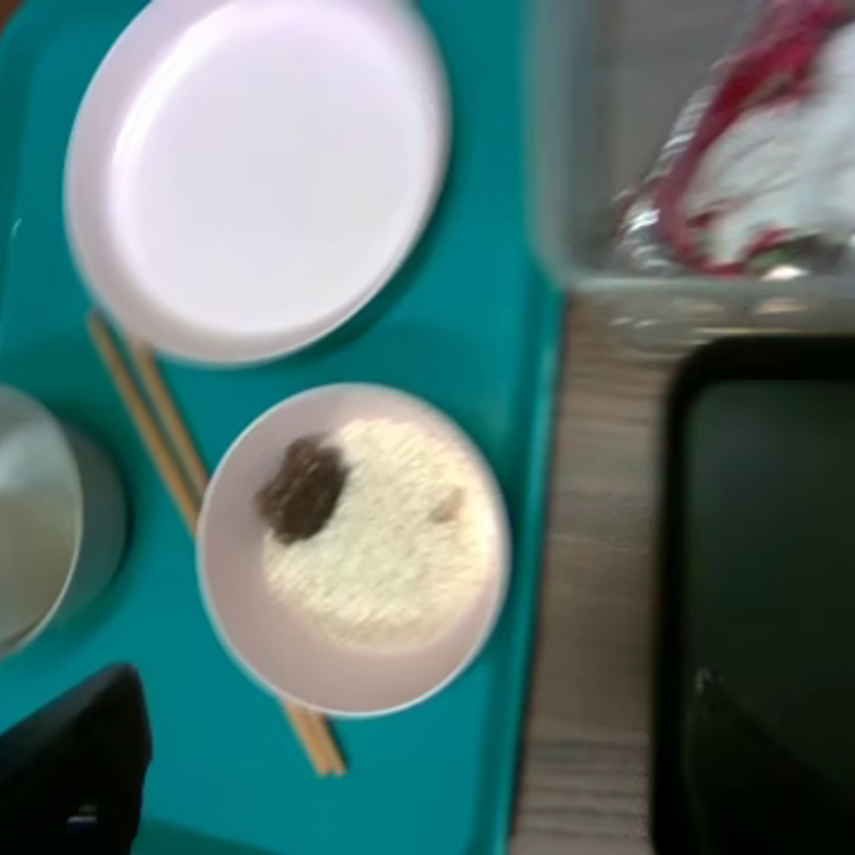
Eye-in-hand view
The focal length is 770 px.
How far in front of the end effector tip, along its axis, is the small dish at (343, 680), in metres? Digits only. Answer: 0.157
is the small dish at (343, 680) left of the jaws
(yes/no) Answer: yes
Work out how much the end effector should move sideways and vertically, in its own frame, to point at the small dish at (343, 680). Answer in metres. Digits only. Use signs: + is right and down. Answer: -0.028, 0.142
